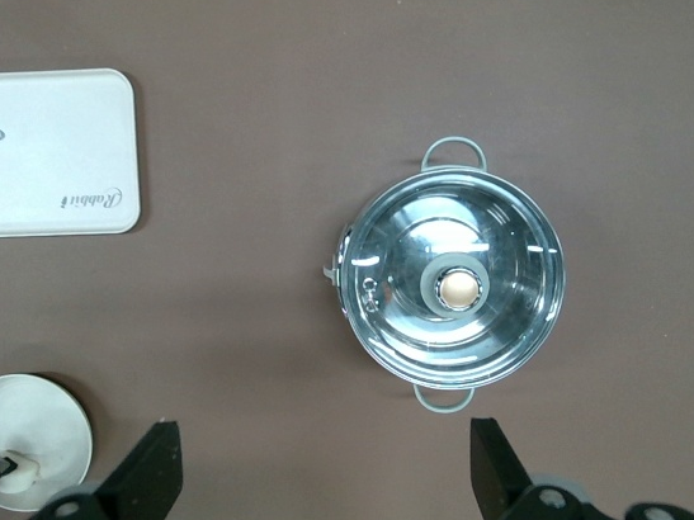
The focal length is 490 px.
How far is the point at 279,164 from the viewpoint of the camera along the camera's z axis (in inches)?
25.91

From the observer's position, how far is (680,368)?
647 millimetres

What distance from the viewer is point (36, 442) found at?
714 millimetres

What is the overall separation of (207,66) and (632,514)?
680 millimetres

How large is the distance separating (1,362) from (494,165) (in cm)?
74.4

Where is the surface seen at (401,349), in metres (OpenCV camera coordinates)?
(0.063, 0.103, 0.569)

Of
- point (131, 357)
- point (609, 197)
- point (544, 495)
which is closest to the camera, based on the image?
point (544, 495)

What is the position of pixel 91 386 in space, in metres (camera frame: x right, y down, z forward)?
(-0.363, 0.179, 0.706)

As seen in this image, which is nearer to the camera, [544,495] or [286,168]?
[544,495]

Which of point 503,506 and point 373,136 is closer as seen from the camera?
point 503,506

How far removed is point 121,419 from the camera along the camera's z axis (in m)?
0.708

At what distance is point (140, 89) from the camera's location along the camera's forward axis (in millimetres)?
661

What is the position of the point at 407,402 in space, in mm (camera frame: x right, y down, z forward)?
(84, 196, 677)

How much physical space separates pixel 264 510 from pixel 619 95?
0.744 m

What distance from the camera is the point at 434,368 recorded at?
1.821 ft

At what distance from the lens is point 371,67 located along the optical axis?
2.093 feet

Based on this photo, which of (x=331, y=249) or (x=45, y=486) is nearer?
(x=331, y=249)

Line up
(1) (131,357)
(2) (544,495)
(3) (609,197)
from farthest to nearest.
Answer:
(1) (131,357), (3) (609,197), (2) (544,495)

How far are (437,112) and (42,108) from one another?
21.02 inches

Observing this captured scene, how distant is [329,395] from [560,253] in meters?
0.358

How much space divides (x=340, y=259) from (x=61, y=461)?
0.509 m

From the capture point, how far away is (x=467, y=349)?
1.899 ft

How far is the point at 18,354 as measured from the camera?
2.328 feet
